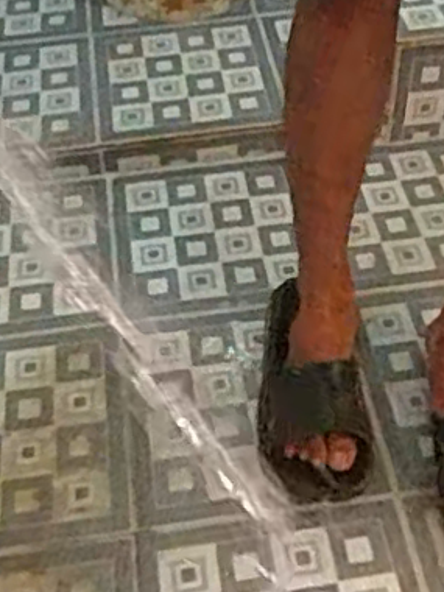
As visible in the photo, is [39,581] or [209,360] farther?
[209,360]

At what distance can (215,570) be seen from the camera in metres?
0.833

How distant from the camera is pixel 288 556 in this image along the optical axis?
83.9 cm

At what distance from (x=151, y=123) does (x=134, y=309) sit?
269 mm

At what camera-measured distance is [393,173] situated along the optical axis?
45.29 inches

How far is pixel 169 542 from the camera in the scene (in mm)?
852

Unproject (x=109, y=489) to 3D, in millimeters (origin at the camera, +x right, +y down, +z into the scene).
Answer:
(-107, 184, 888)

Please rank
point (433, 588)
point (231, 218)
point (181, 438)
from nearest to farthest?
point (433, 588), point (181, 438), point (231, 218)

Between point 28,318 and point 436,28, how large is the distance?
61.1 centimetres

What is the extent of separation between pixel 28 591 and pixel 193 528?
0.154m

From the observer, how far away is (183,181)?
1.146 metres

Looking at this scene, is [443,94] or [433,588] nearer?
[433,588]

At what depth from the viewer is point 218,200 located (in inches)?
44.48

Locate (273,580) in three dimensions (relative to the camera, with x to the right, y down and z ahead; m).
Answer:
(0.045, 0.248, 0.826)

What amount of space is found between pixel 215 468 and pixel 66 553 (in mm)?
158

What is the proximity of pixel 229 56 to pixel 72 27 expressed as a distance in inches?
9.60

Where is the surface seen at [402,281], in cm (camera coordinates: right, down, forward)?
(20.3, -1.7, 101.7)

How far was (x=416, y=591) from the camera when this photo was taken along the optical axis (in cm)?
81.4

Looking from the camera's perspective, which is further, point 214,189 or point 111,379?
point 214,189

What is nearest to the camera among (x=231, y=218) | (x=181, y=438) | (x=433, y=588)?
(x=433, y=588)

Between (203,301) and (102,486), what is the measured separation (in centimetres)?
24.4

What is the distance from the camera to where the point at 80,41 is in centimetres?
125.7

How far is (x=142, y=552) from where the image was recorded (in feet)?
2.779
